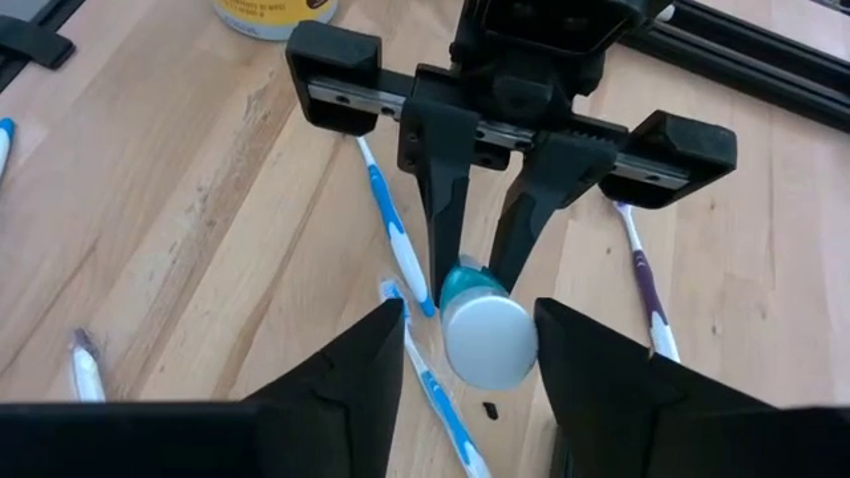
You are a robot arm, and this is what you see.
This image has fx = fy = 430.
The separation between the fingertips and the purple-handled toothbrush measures 27 centimeters.
